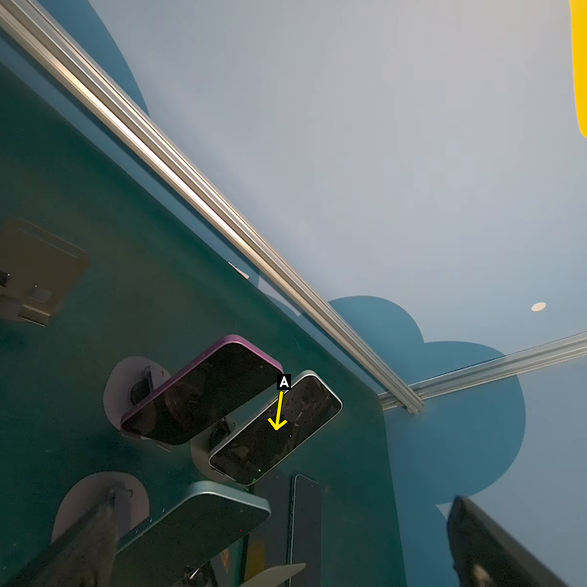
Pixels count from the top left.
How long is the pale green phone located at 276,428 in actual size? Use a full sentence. Judging from the image, the pale green phone located at 276,428 is about 0.142 metres long.
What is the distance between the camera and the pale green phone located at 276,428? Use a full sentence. Looking through the camera, the pale green phone located at 276,428 is about 0.339 metres away.
